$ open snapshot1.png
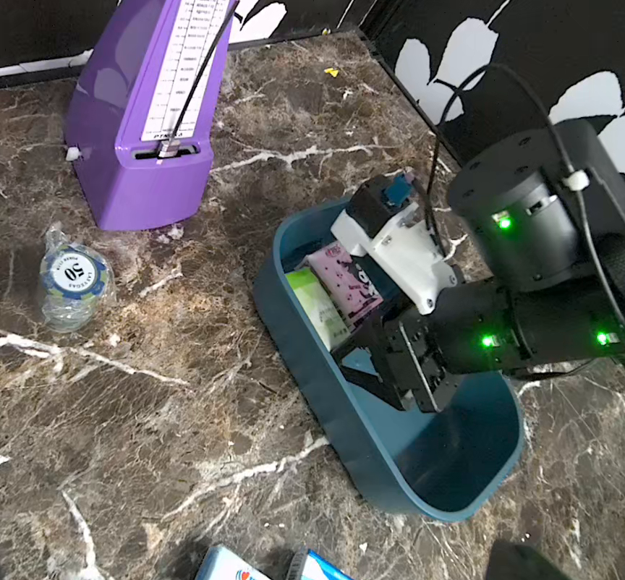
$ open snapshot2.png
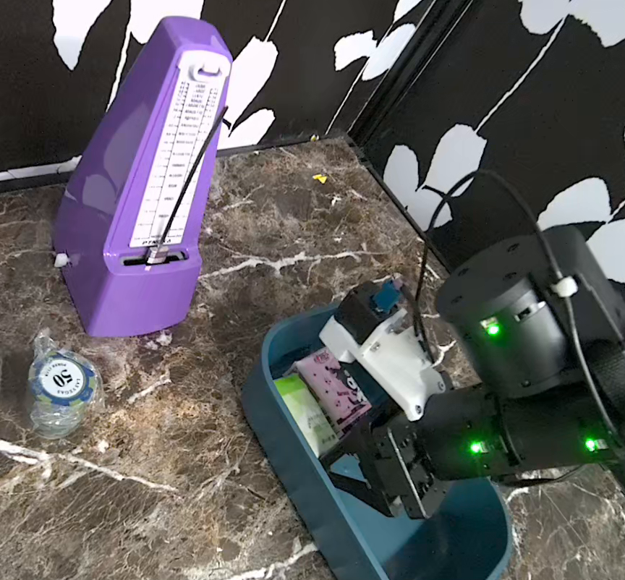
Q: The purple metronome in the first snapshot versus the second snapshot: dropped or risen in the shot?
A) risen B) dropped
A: A)
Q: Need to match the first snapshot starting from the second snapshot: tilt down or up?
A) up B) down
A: B)
